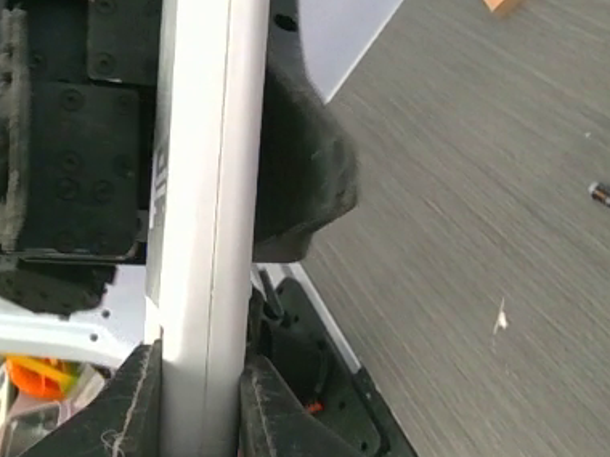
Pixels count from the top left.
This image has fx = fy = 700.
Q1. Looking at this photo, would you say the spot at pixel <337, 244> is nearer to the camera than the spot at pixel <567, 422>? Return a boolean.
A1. false

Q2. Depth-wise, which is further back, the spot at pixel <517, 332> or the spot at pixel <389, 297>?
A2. the spot at pixel <389, 297>

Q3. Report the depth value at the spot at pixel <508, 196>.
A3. 0.490 m

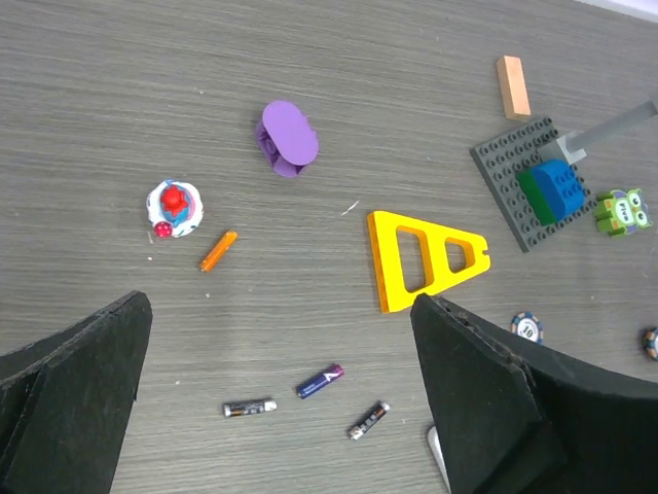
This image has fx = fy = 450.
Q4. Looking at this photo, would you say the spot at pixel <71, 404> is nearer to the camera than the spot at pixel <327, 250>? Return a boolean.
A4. true

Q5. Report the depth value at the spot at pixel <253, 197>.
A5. 0.399 m

